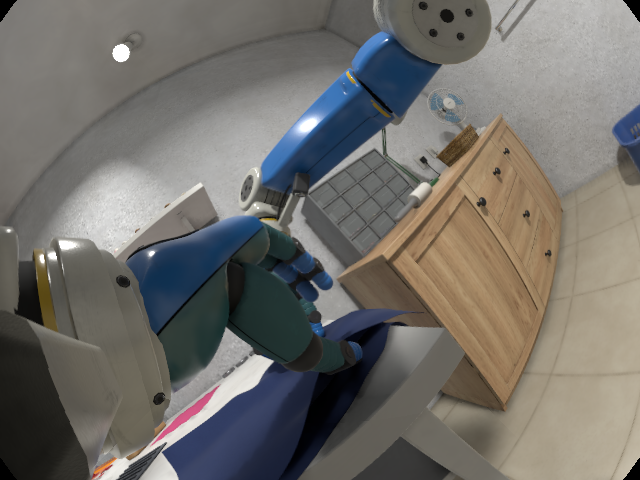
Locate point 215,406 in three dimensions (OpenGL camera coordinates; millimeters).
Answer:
(-196, -312, -328)

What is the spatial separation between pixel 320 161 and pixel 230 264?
20.7 cm

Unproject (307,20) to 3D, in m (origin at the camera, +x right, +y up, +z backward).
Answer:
(-0.113, 1.981, -1.440)

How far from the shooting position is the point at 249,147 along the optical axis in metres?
1.037

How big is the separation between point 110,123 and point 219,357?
5.035ft

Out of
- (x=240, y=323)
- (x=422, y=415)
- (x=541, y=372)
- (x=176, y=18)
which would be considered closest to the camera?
(x=240, y=323)

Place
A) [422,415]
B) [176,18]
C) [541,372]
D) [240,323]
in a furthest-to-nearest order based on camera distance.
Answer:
[176,18], [541,372], [422,415], [240,323]

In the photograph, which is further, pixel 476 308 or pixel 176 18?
pixel 176 18

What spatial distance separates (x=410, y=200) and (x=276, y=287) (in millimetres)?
714

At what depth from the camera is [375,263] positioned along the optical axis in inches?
23.05

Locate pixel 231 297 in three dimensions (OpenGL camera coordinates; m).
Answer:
(-0.032, -0.021, -0.077)

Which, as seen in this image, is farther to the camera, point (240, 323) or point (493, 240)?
point (493, 240)

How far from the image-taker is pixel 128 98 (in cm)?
99.5

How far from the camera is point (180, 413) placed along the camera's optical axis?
53.2 centimetres

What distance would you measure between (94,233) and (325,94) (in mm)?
1218

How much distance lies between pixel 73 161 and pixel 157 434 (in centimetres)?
155.1

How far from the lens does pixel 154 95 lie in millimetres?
1039

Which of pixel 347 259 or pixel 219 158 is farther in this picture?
pixel 219 158

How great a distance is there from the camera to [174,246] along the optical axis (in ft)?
0.216

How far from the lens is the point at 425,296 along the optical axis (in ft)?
1.755

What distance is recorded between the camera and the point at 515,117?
3.463ft

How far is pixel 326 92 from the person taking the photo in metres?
0.223

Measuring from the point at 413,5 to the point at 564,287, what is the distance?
1274 mm
